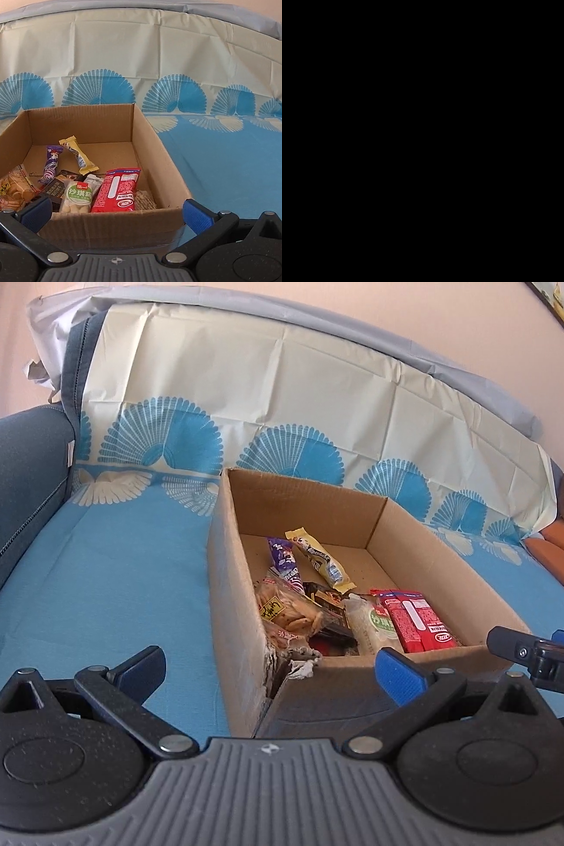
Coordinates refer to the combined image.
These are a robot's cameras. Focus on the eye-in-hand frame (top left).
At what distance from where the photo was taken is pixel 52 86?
65.0cm

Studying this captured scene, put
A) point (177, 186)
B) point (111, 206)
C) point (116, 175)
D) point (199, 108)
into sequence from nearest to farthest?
point (177, 186), point (111, 206), point (116, 175), point (199, 108)

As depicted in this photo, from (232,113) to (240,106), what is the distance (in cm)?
5.5

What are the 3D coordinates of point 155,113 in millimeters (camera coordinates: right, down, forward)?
(59, -104, 759)

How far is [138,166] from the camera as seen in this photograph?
16.03 inches

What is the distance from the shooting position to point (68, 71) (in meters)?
0.650

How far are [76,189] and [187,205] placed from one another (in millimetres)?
200

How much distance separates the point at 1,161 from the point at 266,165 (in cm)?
63.8

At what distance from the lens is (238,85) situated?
798mm

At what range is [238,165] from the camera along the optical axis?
47.9 cm

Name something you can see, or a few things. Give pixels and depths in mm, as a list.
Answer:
- cracker bag (14, 189): 250 mm
- red packet (117, 189): 281 mm
- yellow bar (78, 155): 390 mm
- open cardboard box (160, 155): 285 mm
- blue patterned cloth (239, 165): 476 mm
- purple bar (51, 164): 361 mm

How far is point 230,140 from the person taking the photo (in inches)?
23.78

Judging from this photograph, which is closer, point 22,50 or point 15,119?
point 15,119

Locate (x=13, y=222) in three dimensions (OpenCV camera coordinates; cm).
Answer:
(-5.5, 3.5, 6.9)

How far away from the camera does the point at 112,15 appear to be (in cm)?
63.8

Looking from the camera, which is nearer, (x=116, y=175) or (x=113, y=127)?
(x=116, y=175)

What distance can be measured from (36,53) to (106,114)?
16.42 inches

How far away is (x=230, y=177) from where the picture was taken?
0.429m
